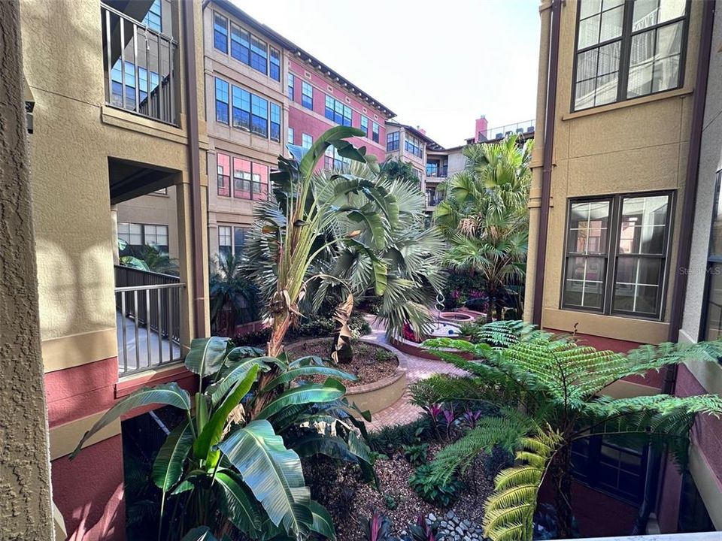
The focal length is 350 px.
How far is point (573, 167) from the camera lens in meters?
5.49

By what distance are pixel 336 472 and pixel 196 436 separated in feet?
8.21

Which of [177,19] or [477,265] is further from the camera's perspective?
[477,265]

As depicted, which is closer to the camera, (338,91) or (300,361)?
(300,361)

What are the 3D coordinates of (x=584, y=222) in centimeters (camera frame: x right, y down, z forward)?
(354, -76, 549)

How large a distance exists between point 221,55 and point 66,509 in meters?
17.5

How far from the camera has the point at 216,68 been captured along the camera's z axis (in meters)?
15.7

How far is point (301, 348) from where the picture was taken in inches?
388

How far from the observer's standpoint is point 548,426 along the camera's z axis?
12.3ft

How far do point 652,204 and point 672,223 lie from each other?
0.36m

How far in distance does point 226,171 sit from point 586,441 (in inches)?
657

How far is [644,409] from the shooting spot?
379 cm

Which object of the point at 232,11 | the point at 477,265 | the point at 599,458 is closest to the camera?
the point at 599,458

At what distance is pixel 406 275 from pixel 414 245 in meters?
0.77

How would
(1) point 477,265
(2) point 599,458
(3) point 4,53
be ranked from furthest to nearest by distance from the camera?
1. (1) point 477,265
2. (2) point 599,458
3. (3) point 4,53

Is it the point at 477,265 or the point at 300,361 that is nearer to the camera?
the point at 300,361

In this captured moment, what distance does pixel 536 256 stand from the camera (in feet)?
19.1

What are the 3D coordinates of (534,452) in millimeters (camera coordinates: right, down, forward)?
(2011, 2116, 4027)

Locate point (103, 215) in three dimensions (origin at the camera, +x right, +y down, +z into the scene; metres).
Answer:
(-2.99, -0.64, 4.04)

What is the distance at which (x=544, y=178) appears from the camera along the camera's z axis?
18.5ft

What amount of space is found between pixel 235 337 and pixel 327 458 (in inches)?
278

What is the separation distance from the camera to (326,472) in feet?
17.6

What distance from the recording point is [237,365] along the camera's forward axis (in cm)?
439
